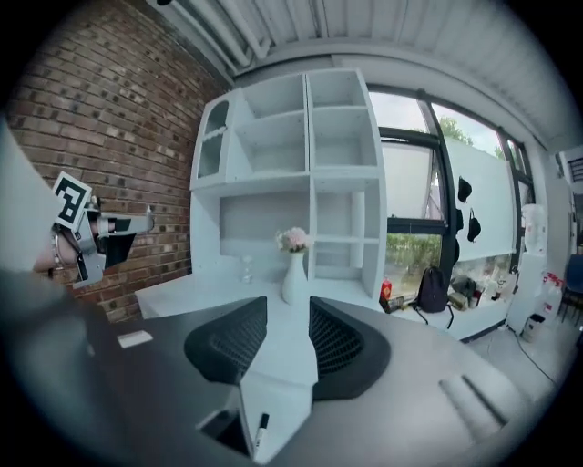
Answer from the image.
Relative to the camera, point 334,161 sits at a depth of 725 mm.
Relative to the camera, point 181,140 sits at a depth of 666 mm.
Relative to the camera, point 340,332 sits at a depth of 66 mm.
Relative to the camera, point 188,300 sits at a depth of 442 mm.
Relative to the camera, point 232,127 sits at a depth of 601 mm.
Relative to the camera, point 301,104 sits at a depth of 730 mm.
